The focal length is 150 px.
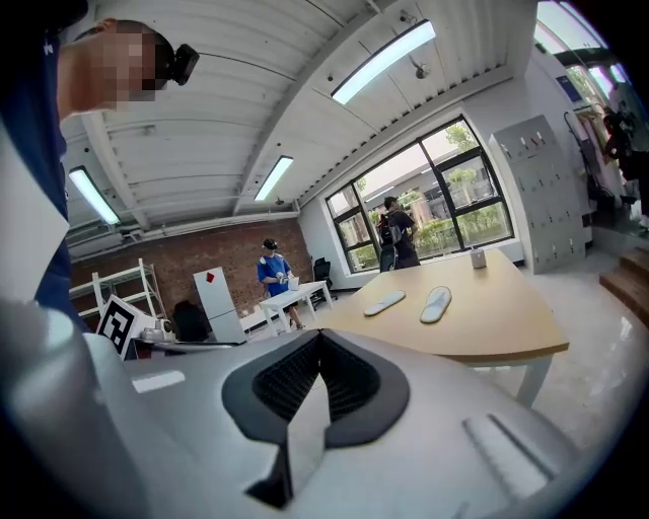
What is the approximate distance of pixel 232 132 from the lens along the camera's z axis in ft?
4.486

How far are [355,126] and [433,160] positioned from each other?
1.471m

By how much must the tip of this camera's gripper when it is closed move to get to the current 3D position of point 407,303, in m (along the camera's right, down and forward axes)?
(0.403, 0.186, 0.541)

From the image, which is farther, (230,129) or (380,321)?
(230,129)

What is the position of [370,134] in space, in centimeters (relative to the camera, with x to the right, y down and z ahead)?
(82.5, -209.3, 220.4)

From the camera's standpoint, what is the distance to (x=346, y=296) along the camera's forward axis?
3.467 m

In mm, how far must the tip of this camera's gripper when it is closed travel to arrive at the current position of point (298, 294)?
1784

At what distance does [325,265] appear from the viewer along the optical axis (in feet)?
11.925

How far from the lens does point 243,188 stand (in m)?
2.347

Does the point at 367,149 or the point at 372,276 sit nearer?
the point at 367,149

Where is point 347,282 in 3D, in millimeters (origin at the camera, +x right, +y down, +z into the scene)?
(596, 735, 3763)

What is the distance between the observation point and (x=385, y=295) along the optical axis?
0.851 metres

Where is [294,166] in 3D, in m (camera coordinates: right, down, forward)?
(-0.544, -1.619, 2.590)

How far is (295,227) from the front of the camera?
439.5 cm

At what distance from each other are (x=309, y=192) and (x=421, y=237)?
2.823m

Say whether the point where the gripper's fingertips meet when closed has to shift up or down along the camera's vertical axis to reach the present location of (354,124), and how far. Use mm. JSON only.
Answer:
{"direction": "up", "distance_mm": 2032}

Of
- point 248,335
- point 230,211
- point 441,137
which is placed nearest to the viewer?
point 441,137

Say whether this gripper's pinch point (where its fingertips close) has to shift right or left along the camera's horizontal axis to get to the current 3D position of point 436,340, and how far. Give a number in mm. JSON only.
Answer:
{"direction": "right", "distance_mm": 337}

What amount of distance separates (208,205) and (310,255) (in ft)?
9.658

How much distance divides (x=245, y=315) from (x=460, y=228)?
4.555 meters

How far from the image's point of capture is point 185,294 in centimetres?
232.3

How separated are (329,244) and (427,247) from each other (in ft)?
7.472

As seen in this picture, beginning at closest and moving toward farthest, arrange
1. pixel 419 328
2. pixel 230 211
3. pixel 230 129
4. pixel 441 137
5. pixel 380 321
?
pixel 419 328
pixel 380 321
pixel 230 129
pixel 441 137
pixel 230 211

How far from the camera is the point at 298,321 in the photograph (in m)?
2.438

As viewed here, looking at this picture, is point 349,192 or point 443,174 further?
point 349,192

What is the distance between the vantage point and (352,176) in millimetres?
3154

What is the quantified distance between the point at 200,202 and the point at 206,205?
19.3cm
